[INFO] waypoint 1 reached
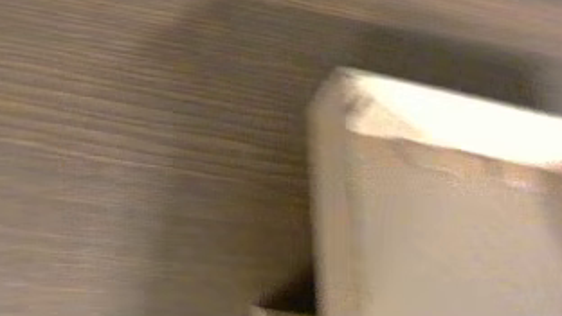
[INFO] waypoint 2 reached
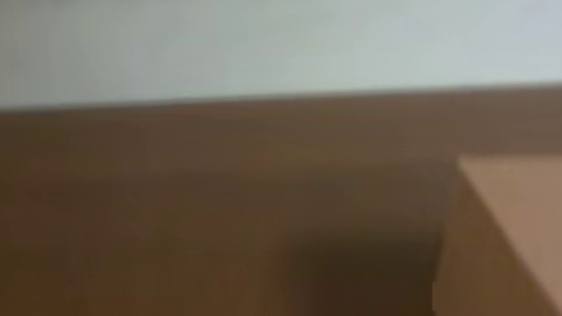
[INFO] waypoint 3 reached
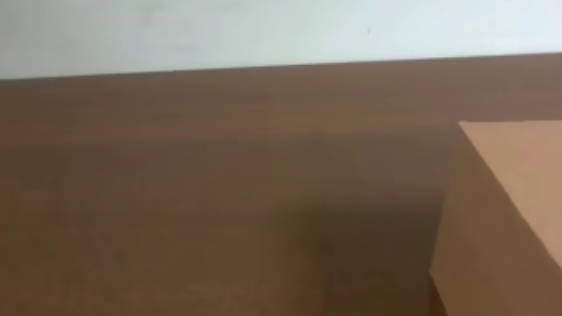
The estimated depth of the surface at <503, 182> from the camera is 26.5 centimeters.
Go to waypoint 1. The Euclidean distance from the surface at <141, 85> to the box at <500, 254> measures 21.3 centimeters.
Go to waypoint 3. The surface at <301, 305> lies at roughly 33.6 centimeters from the camera.
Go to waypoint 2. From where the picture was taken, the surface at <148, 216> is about 44.0 centimeters away.
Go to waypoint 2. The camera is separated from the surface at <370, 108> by 61.2 centimeters.
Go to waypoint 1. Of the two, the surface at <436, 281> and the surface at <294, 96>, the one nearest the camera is the surface at <436, 281>.
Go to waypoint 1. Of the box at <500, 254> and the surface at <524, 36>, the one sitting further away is the surface at <524, 36>.
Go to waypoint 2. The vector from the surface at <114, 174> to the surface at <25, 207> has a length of 8.0 centimeters.
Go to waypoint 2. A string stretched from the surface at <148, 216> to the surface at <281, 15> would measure 26.6 centimeters.
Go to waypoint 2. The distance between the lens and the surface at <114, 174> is 49.3 centimeters.
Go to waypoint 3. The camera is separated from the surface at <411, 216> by 41.0 centimeters.
